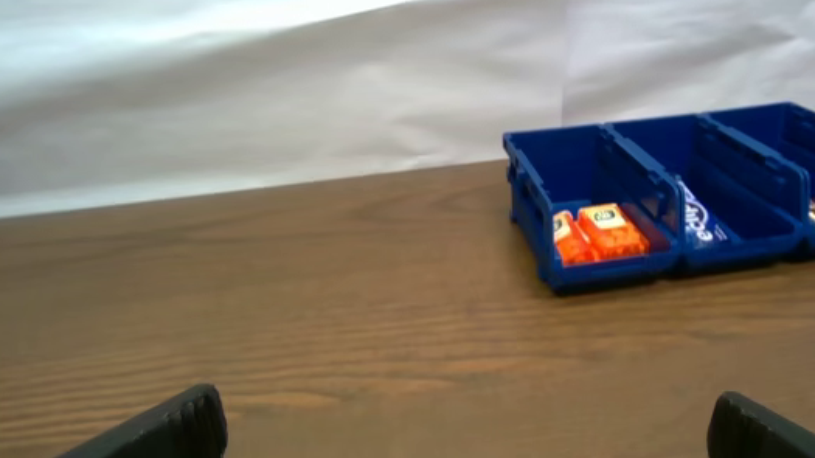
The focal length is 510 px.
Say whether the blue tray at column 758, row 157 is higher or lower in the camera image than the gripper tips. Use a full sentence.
In the camera image, the blue tray at column 758, row 157 appears higher than the gripper tips.

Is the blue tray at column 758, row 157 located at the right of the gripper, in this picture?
yes

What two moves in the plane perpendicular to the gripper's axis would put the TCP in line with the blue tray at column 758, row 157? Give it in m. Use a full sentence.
It's 0.226 m to the right and 0.052 m down in the gripper's frame.

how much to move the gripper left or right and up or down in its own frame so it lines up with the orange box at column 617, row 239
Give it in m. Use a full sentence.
The gripper should go 0.108 m to the right and 0.107 m down.

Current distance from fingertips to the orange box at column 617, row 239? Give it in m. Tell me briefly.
The gap is 0.329 m.

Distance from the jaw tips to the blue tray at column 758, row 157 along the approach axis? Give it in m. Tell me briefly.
About 0.342 m.

